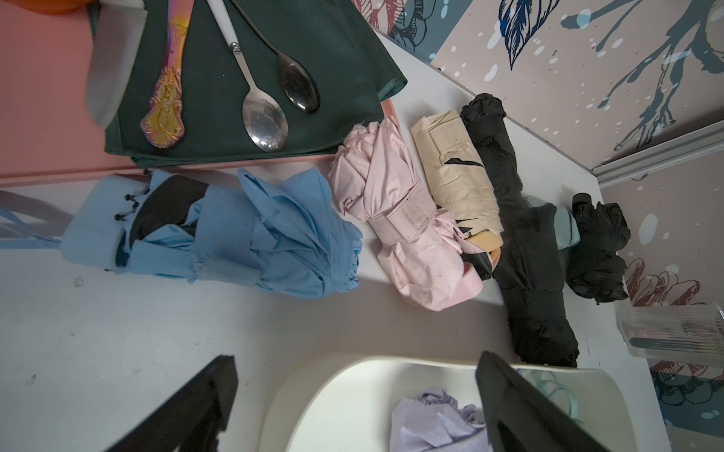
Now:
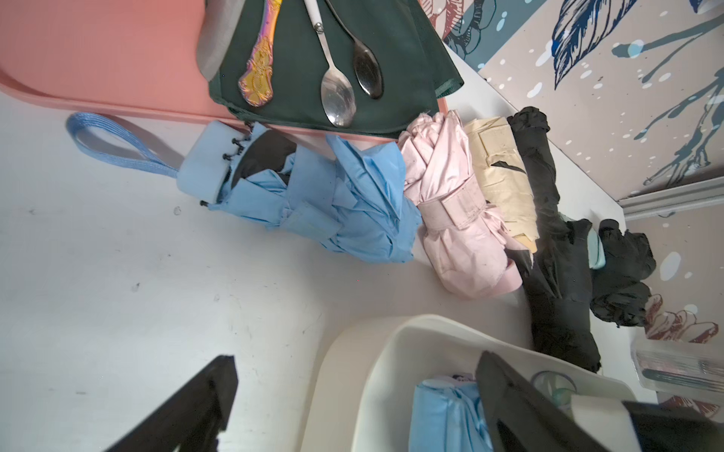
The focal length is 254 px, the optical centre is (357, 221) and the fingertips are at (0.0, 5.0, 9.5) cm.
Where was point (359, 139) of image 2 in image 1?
[292, 161]
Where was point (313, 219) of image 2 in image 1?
[227, 270]
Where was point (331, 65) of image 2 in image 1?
[253, 87]
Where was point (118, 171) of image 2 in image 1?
out of view
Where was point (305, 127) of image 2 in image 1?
[227, 161]
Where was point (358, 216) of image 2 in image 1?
[280, 257]
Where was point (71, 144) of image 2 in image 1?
out of view
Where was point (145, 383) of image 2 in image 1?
out of view
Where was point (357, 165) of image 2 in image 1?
[270, 203]
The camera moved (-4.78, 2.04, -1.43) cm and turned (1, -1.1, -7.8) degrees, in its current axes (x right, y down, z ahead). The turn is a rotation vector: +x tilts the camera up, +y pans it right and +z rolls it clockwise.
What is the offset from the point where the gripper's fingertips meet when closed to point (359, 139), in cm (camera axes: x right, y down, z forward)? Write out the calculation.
In image 1: (292, 161)
Lens distortion: small
Corrected for the turn = (292, 161) rotated by (-1, 1.1, 7.8) degrees = (306, 158)
Disparity in x = 306 − 359 = -53 px
Pixels from centre = 306 − 357 = -51 px
Depth = (focal length × move right − pixels from centre × move ahead) ÷ disparity = (254 × (-4.78) − (-51) × (-1.43)) ÷ (-53) = (-1214.12 − 72.93) ÷ (-53) = -1287.05 ÷ (-53) = 24.3 cm
Right of the camera ≈ 0.1 cm
Down from the camera ≈ -7.3 cm
Offset = (right, down, depth) − fingertips = (0.1, -7.3, 24.3) − (0.0, 5.0, 9.5) = (0.1, -12.3, 14.8) cm
If I closed now, would that point be between the fingertips? no
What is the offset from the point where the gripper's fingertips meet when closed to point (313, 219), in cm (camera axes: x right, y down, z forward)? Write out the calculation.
In image 1: (227, 270)
Lens distortion: small
Corrected for the turn = (227, 270) rotated by (-1, 1.1, 7.8) degrees = (227, 256)
Disparity in x = 227 − 313 = -86 px
Pixels from centre = 227 − 357 = -130 px
Depth = (focal length × move right − pixels from centre × move ahead) ÷ disparity = (254 × (-4.78) − (-130) × (-1.43)) ÷ (-86) = (-1214.12 − 185.9) ÷ (-86) = -1400.02 ÷ (-86) = 16.3 cm
Right of the camera = (x − centre x) × depth ÷ focal length = (313 − 357) × 16.3 ÷ 254 = -2.8 cm
Down from the camera = (y − centre y) × depth ÷ focal length = (219 − 221) × 16.3 ÷ 254 = -0.1 cm
Offset = (right, down, depth) − fingertips = (-2.8, -0.1, 16.3) − (0.0, 5.0, 9.5) = (-2.8, -5.1, 6.8) cm
If I closed now, would that point be between the fingertips? no
